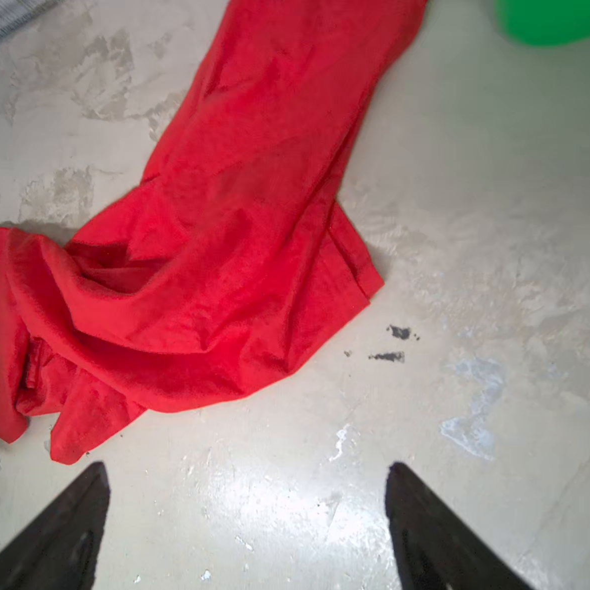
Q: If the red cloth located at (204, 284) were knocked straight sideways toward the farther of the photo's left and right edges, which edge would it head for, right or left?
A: Right
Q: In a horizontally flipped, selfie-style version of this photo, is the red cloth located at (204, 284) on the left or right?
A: Right
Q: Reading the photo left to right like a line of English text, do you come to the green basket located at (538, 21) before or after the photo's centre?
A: After
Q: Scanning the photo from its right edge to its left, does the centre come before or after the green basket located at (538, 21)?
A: After
